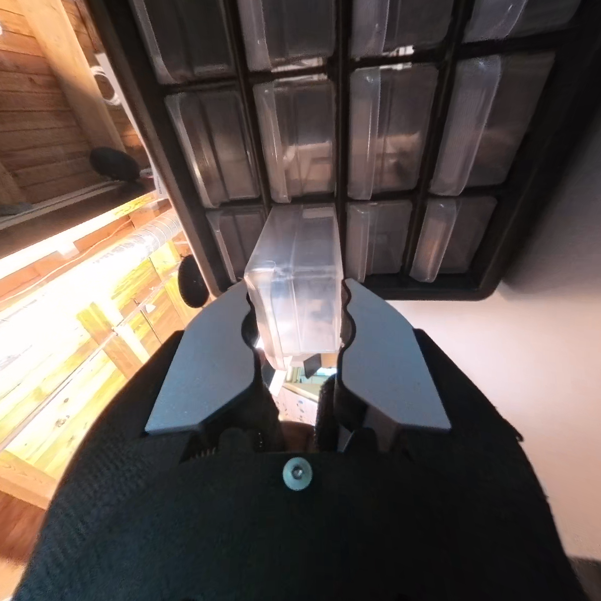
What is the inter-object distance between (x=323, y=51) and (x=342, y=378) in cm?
14.1

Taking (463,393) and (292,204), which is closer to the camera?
(463,393)

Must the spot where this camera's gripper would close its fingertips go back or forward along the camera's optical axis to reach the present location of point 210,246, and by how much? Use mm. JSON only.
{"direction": "forward", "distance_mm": 37}

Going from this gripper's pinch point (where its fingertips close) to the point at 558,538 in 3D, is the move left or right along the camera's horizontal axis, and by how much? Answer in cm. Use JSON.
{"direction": "right", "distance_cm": 4.6}

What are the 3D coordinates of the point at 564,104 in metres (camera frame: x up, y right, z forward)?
(0.083, 0.112, 0.107)

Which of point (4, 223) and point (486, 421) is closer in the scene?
point (486, 421)

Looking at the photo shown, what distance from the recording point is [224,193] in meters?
0.158

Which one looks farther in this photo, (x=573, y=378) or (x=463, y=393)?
(x=573, y=378)

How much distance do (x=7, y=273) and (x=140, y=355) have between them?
1593 mm

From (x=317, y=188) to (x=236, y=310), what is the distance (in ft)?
0.312

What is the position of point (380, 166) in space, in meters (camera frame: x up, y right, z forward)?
(0.074, 0.044, 0.139)

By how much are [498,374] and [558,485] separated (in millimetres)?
64

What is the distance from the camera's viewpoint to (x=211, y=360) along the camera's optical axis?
7.9 cm

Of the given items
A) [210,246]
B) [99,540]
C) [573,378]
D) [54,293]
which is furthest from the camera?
[54,293]

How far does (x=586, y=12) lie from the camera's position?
9.6cm

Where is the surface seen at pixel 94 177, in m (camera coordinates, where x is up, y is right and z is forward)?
(1.348, -2.253, 2.760)

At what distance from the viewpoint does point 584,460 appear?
0.115 meters

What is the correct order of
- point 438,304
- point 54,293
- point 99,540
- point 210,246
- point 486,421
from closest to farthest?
point 99,540
point 486,421
point 210,246
point 438,304
point 54,293

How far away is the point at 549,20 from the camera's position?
10.1cm

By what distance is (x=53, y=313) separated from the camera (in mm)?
1653

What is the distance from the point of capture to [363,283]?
0.184 m

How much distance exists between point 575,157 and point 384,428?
0.158 metres

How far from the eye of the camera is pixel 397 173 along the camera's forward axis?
14.2 cm

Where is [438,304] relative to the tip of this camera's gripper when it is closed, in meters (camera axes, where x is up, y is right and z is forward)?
(-0.014, 0.154, 0.138)

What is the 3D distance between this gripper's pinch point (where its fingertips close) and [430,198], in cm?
9.1

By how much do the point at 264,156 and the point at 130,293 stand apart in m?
3.767

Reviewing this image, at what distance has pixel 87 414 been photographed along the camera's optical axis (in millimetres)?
2662
